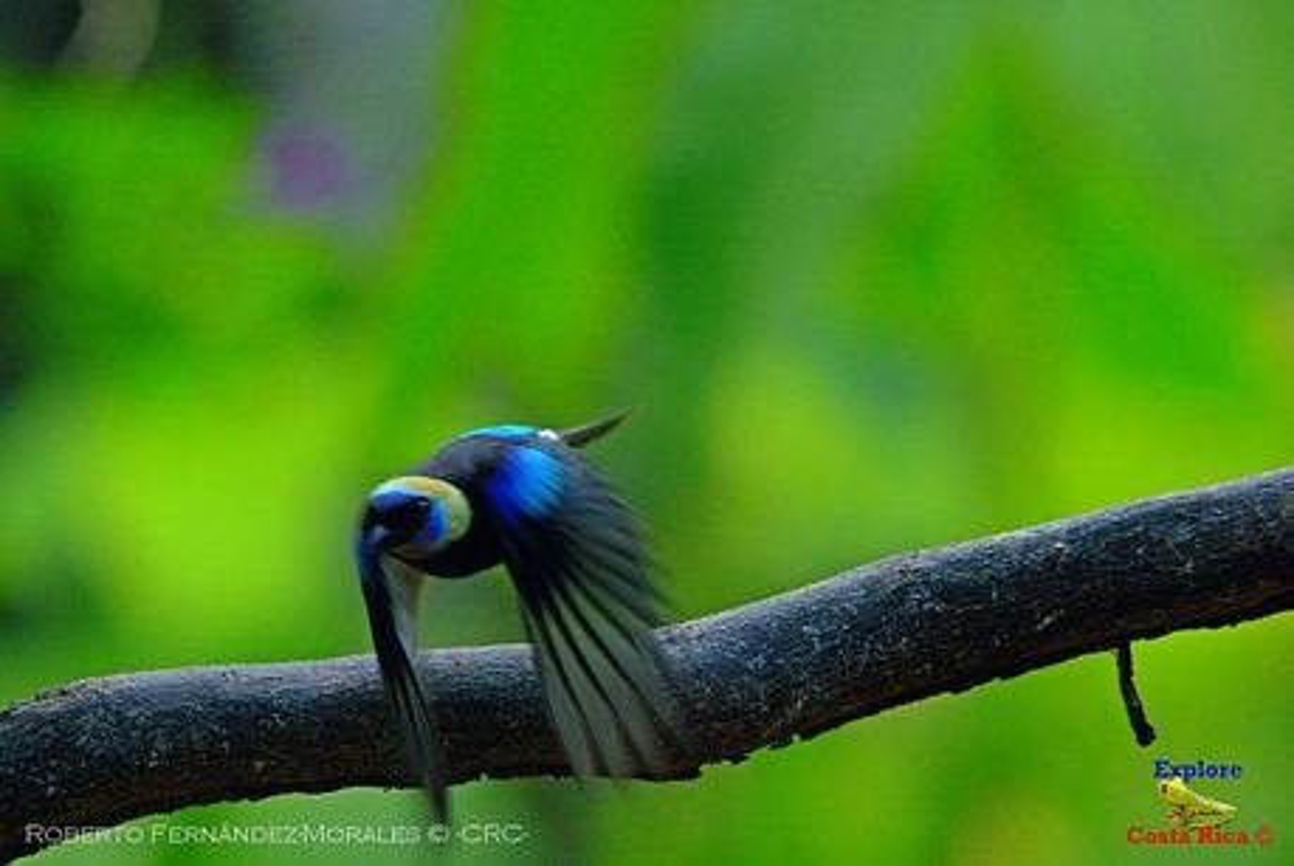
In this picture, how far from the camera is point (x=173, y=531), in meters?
I'd estimate 0.827 meters.
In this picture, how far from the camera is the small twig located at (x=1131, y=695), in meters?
I'd estimate 0.676 meters.
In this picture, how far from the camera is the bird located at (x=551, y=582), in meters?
I'd estimate 0.624 meters.
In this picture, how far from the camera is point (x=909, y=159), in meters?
I'd estimate 0.635 meters.
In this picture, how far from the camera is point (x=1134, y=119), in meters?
I'd estimate 0.636 meters.
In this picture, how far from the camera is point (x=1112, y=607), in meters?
I'd estimate 0.652 meters.
